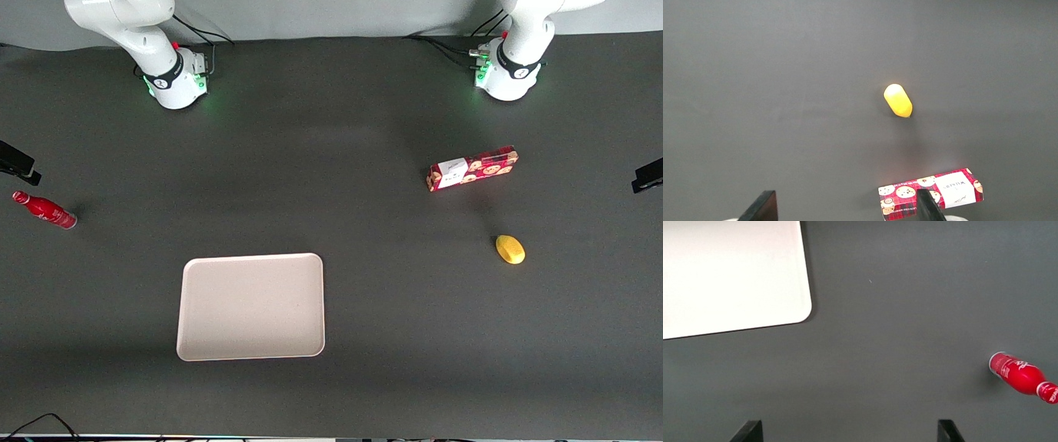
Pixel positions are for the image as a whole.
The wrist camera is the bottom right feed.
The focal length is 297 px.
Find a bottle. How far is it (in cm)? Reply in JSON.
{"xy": [1025, 380], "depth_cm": 46.6}
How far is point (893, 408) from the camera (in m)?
0.608
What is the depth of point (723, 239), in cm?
58.4
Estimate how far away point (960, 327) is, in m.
0.591
